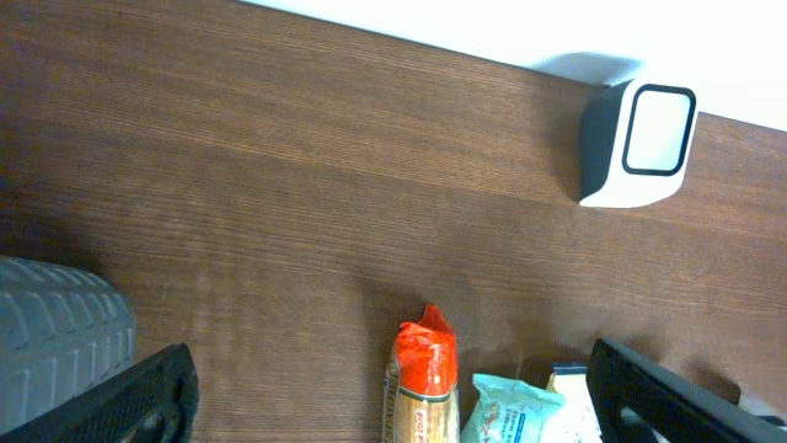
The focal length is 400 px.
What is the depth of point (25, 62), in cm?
34.6
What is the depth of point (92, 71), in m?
0.357
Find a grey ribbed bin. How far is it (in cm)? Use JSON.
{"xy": [67, 315], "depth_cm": 23.2}
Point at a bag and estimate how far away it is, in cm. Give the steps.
Pixel: (422, 373)
Endpoints: (386, 373), (456, 373)
Size in pixels = 456 - 386 = 70 px
True size ≈ 6.1 cm
Distance = focal length · true size / size in pixels = 400 · 6.1 / 70 = 34.9 cm
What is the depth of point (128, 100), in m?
0.361
